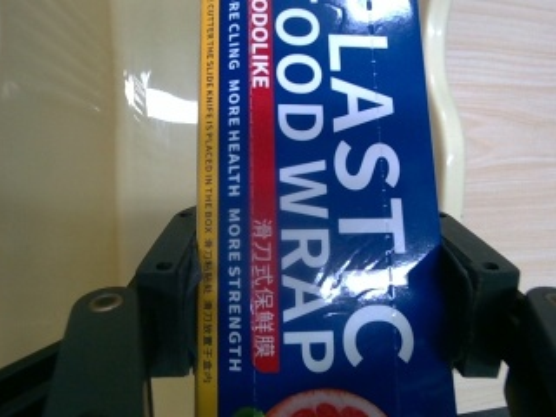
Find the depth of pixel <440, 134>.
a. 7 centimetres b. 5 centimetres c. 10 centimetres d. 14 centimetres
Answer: d. 14 centimetres
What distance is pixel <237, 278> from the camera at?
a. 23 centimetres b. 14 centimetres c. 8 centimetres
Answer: c. 8 centimetres
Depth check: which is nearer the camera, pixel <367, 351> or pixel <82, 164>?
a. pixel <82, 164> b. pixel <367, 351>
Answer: b. pixel <367, 351>
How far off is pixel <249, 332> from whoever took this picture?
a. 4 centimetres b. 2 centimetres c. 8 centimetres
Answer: c. 8 centimetres
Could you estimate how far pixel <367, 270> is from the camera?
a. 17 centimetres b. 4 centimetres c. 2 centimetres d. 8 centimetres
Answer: d. 8 centimetres
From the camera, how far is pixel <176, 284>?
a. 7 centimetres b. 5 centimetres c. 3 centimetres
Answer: a. 7 centimetres
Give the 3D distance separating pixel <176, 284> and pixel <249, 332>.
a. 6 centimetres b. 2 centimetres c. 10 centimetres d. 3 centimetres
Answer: b. 2 centimetres
